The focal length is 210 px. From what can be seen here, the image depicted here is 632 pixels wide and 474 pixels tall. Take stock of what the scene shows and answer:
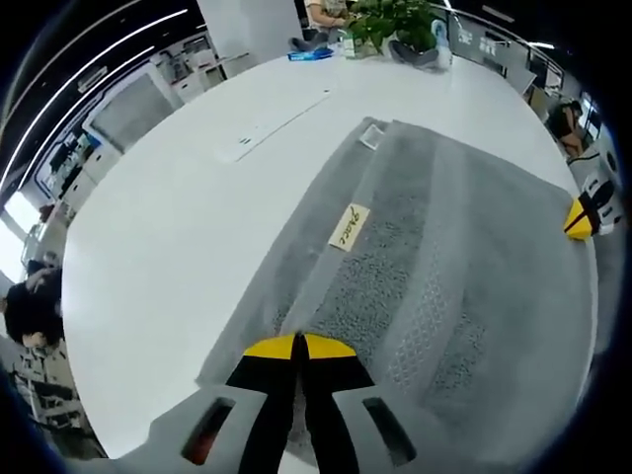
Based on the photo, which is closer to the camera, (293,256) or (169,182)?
(293,256)

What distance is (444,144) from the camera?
0.187 m

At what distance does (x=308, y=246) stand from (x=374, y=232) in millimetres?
48

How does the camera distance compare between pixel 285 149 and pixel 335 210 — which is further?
pixel 285 149

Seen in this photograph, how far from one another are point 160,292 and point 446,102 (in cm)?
52.7

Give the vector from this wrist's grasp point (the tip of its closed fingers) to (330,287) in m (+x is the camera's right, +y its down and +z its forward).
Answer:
(0.016, -0.020, 0.005)

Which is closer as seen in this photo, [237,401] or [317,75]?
[237,401]

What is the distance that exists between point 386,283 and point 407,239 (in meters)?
0.037

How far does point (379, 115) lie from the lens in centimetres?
25.1

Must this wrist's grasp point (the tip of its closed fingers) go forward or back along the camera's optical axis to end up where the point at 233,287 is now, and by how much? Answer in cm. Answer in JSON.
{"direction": "forward", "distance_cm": 2.7}

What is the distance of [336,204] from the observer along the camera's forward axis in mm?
166

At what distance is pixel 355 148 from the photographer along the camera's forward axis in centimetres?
20.7

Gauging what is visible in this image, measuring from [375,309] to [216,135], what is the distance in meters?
0.350

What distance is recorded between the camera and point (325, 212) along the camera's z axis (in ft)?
0.539

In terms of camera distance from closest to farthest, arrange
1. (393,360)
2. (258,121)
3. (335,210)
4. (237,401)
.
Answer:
(237,401), (393,360), (335,210), (258,121)

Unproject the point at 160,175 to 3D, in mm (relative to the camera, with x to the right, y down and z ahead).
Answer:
(-254, -111, 282)

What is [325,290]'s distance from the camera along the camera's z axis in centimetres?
12.9

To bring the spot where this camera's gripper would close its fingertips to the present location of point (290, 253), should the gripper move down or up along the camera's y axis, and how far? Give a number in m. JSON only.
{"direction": "up", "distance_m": 0.041}

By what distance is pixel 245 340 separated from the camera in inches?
4.80

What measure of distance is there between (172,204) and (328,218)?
0.203 meters

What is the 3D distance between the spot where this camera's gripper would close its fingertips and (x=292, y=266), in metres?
0.039

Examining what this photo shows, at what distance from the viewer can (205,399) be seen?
0.162 ft

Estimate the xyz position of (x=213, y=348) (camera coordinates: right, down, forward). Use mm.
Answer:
(-69, 79, 127)

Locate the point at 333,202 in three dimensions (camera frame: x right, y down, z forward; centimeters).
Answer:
(2.0, -3.0, 16.8)

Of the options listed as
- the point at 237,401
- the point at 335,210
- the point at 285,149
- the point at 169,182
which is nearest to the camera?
the point at 237,401

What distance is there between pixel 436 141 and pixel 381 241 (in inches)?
6.30

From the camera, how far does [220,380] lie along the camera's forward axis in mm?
109
